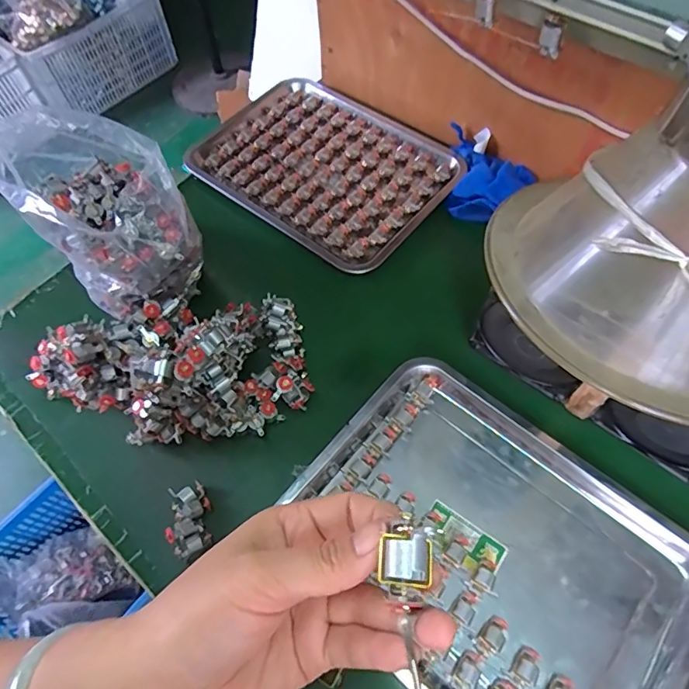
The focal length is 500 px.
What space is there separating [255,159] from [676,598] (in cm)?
71.2

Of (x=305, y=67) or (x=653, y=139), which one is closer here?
(x=653, y=139)

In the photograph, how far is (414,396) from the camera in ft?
1.775

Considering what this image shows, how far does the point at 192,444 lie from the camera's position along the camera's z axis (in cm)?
52.6

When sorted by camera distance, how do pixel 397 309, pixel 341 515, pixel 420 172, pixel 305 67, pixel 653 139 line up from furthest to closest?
pixel 305 67 → pixel 420 172 → pixel 397 309 → pixel 653 139 → pixel 341 515

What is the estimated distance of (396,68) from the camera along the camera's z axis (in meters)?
0.710

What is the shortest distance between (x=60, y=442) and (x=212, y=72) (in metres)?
1.935

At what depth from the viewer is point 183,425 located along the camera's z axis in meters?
0.503

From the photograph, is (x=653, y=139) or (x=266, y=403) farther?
(x=266, y=403)

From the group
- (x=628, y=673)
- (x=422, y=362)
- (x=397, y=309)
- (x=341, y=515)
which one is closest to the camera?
(x=341, y=515)

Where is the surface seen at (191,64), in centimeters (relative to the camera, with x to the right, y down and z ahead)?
(-62.4, -113.9, 202.1)

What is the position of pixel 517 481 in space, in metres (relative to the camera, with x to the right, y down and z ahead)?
(0.174, 0.138, 0.501)

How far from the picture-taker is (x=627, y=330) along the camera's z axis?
314mm

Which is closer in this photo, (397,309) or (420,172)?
(397,309)

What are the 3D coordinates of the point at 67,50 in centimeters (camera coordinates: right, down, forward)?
(-99.8, -106.0, 179.1)

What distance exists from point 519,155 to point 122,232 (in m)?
0.515

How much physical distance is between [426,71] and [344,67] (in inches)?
6.56

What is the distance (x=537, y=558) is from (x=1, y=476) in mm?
1431

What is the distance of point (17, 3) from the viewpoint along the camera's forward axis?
1.738m

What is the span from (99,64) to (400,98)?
170.1 cm

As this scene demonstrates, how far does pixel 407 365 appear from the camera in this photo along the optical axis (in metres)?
0.549

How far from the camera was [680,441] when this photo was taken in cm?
46.0

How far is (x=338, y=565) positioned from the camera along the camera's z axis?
19.0cm
